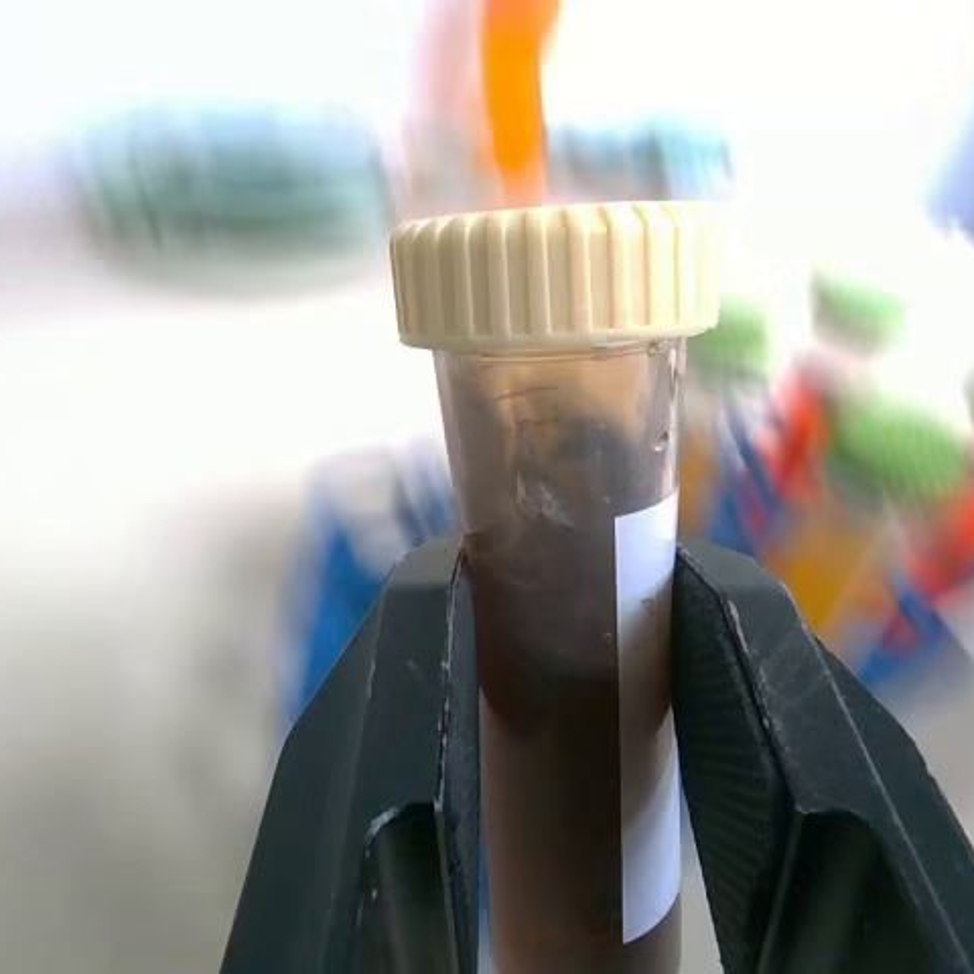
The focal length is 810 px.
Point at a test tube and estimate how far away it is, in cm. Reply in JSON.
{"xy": [559, 313], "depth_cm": 7.4}
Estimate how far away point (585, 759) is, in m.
0.09
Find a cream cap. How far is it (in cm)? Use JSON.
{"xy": [581, 274], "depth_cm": 7.2}
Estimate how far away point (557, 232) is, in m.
0.07
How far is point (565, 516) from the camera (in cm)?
8.0
